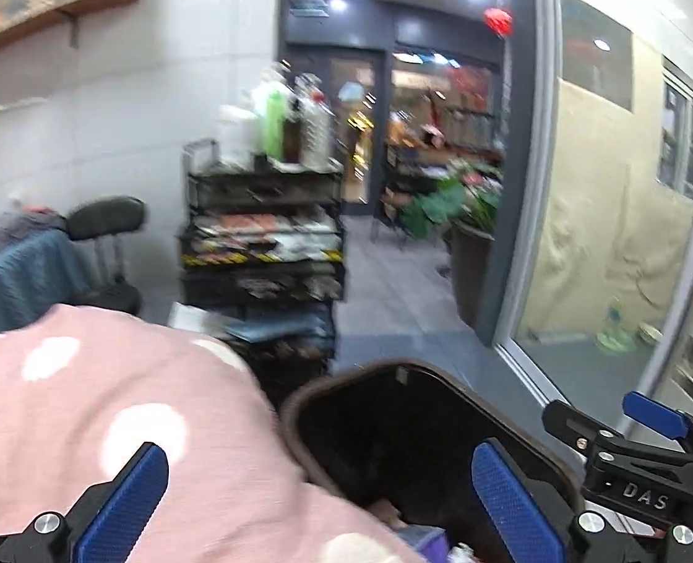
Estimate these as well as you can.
**Question:** Which one is closer up, the bin at pixel 419,410 or the surface at 635,341? Answer in a sentence.
**Answer:** The bin at pixel 419,410 is nearer the lens.

**Question:** Camera distance of the pink cover at pixel 72,446? Answer in a sentence.
**Answer:** The pink cover at pixel 72,446 sits about 21 cm away.

**Question:** How far would I have to move to get from the pink cover at pixel 72,446 to the bin at pixel 419,410 in a straight line? Tell me briefly.
**Answer:** Roughly 38 cm in a straight line.

**Question:** In the actual world, the surface at 635,341 is how far from the surface at 261,128? Tell me briefly.
**Answer:** Somewhere around 222 cm.

**Question:** Estimate depth: the surface at 605,126. Answer in a sentence.
**Answer:** It's about 135 cm away.

**Question:** Camera distance of the surface at 448,54? Tell me briefly.
**Answer:** About 393 cm.

